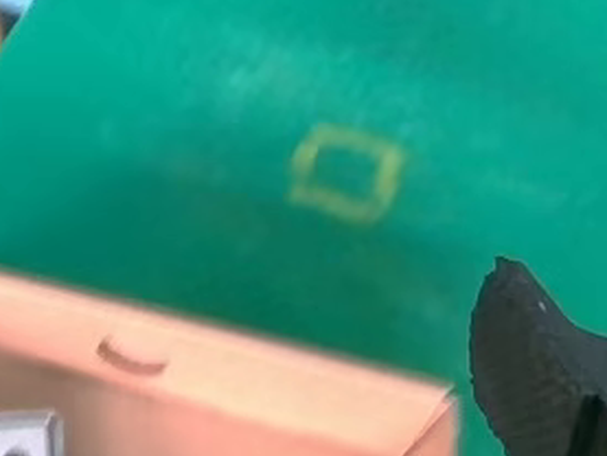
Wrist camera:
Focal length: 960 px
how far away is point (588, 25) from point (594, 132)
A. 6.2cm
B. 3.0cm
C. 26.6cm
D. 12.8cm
A
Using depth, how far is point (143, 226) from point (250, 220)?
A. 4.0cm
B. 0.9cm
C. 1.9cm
A
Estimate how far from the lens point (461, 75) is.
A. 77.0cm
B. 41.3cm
B
